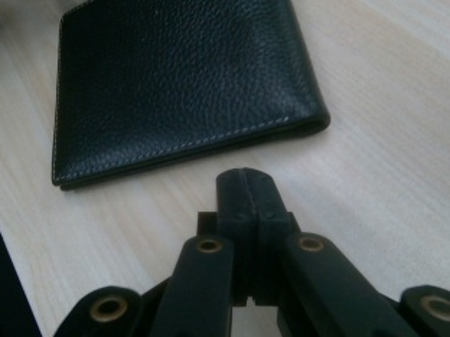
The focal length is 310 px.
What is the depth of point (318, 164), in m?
0.121
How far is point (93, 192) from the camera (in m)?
0.140
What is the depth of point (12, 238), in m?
0.143
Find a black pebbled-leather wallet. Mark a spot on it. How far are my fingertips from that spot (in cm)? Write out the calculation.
Where the fingertips would meet: at (237, 191), depth ≈ 11.2 cm
Black pebbled-leather wallet: at (186, 84), depth ≈ 13.0 cm
Forward = object depth - fingertip depth = 13.0 - 11.2 = 1.8 cm
Right of the fingertips ≈ -2.0 cm
Down from the fingertips ≈ -4.3 cm
Straight-line distance = √(forward² + right² + down²) = √(1.8² + (-2.0)² + (-4.3)²) = 5.1 cm
